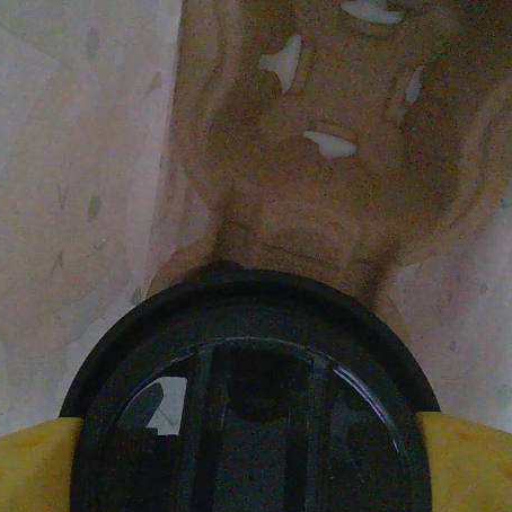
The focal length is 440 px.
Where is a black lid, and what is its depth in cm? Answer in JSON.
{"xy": [248, 400], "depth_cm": 8.3}
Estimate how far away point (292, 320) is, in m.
0.09
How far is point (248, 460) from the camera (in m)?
0.08
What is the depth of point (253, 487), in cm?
8.0
